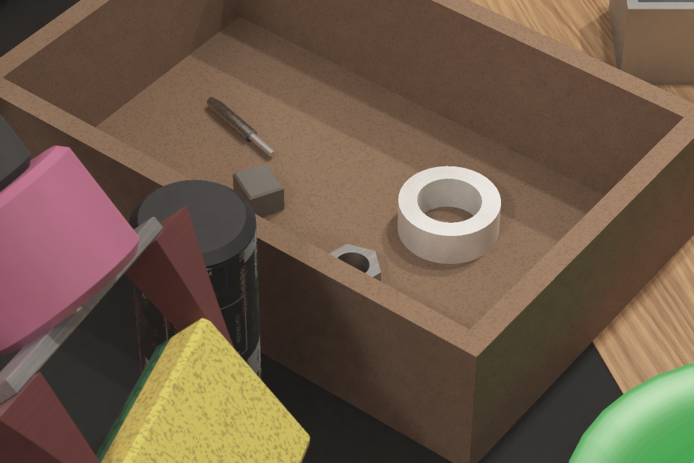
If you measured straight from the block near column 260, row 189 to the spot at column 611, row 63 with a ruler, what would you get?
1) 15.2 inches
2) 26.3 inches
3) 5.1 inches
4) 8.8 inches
4
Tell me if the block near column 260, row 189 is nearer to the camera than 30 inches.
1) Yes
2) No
2
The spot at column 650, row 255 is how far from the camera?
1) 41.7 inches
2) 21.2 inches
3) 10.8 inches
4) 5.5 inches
1
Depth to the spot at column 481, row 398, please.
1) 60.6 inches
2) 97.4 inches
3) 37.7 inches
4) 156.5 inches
3
